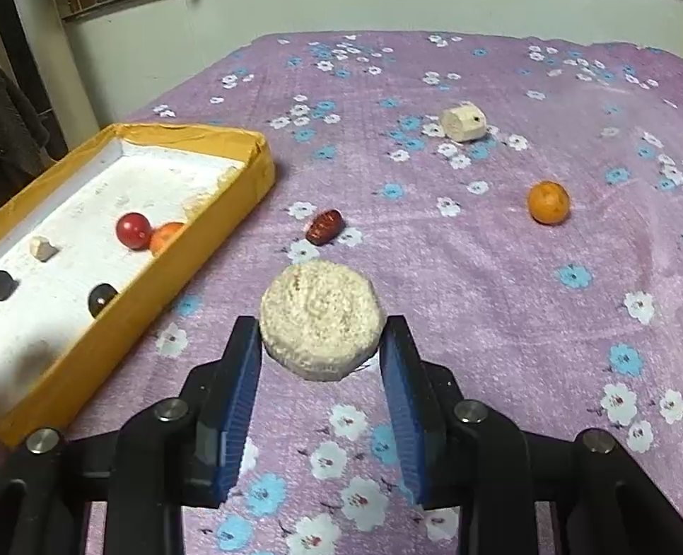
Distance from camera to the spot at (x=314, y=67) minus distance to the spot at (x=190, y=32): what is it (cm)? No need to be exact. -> -87 centimetres.
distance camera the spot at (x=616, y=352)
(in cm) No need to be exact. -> 21 centimetres.
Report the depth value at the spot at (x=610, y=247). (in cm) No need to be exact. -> 26 centimetres.
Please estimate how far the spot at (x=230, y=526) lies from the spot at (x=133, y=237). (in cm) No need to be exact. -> 22 centimetres.
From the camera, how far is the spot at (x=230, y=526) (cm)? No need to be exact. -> 17 centimetres.
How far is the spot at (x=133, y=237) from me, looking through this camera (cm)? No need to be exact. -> 30 centimetres.
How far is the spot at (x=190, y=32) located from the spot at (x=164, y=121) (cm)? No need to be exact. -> 123 centimetres.
